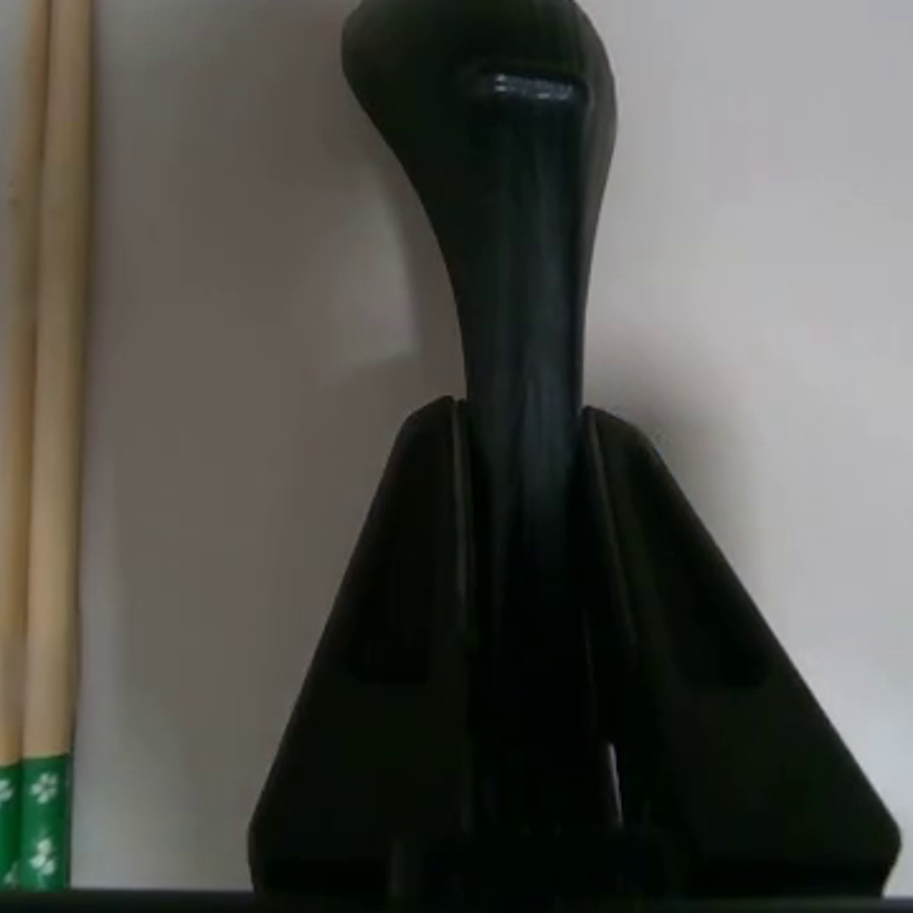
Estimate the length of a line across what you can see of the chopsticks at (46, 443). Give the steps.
True size ≈ 1.3 cm
Endpoints: (4, 442), (83, 445)
Size in the image = √((83 − 4)² + (445 − 442)²) = 79 px
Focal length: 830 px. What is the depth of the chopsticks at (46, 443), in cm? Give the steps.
Distance from the camera = focal length × true size ÷ size in the image = 830 × 1.3 ÷ 79 = 13.7 cm
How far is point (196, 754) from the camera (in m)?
0.15
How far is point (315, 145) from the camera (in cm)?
15.2
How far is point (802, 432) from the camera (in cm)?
15.4
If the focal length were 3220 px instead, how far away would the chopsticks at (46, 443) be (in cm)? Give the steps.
Distance from the camera = focal length × true size ÷ size in the image = 3220 × 1.3 ÷ 79 = 53.0 cm
